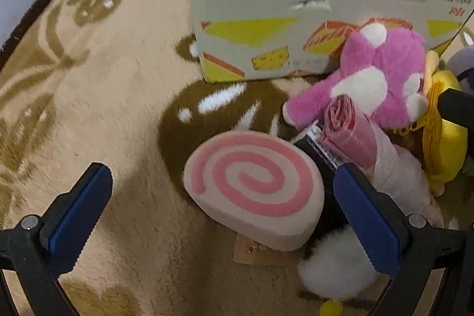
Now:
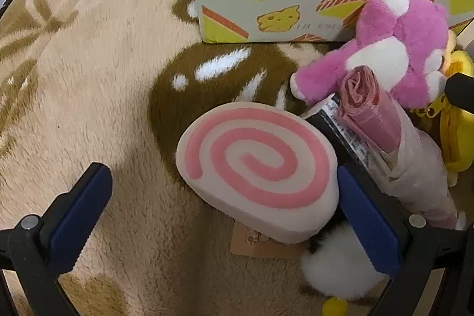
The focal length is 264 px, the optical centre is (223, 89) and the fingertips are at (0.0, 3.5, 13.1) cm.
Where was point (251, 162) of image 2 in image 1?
[247, 179]
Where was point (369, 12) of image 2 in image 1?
[350, 46]
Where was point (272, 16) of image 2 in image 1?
[264, 56]
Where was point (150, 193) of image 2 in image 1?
[161, 210]
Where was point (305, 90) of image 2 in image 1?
[295, 117]
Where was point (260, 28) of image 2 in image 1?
[254, 67]
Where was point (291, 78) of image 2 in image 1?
[283, 107]
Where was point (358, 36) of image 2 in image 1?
[341, 68]
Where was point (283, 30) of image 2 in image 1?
[275, 68]
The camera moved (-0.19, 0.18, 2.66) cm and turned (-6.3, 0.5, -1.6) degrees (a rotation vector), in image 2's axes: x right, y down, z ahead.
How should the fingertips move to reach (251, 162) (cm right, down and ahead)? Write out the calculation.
In image 1: (247, 179)
Lens distortion: too large to triangulate
Estimated depth ≈ 11.1 cm
Right of the camera = (x − centre x) × depth / focal length = (251 − 223) × 11.1 / 264 = 1.2 cm
Down from the camera = (y − centre y) × depth / focal length = (162 − 89) × 11.1 / 264 = 3.1 cm
From the fingertips = (right, down, depth) − fingertips = (1.2, 3.1, 11.1) − (0.0, 3.5, 13.1) = (1.2, -0.4, -2.0) cm
Between the fingers? yes
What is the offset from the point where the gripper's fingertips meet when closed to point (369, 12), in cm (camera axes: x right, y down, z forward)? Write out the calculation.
In image 1: (350, 46)
Lens distortion: too large to triangulate
Estimated depth ≈ 14.0 cm
Right of the camera ≈ 9.0 cm
Down from the camera ≈ -4.8 cm
From the fingertips = (right, down, depth) − fingertips = (9.0, -4.8, 14.0) − (0.0, 3.5, 13.1) = (9.0, -8.3, 0.9) cm
Between the fingers? no
